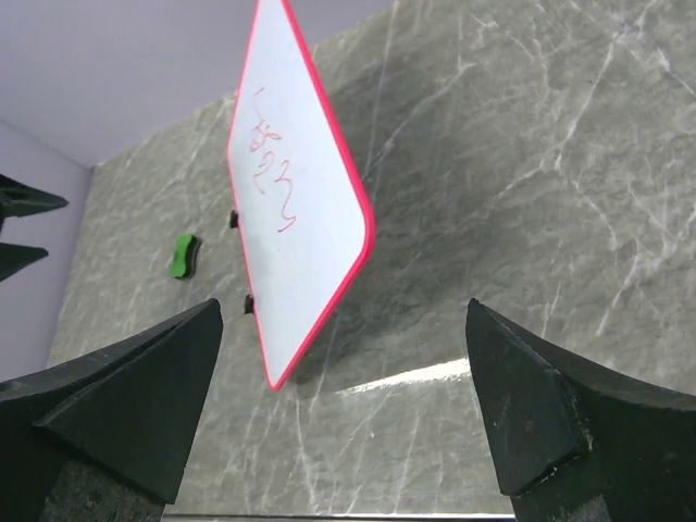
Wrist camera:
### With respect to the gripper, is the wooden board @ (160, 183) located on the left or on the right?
Not in this picture.

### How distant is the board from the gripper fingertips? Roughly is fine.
Around 0.26 metres.

